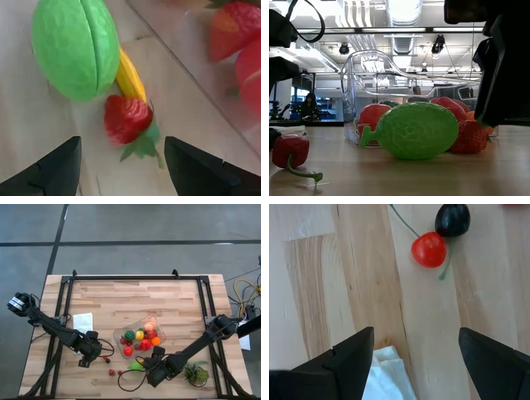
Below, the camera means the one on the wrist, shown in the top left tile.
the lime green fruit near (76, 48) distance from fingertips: 2.2 inches
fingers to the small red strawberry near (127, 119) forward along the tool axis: 0.3 inches
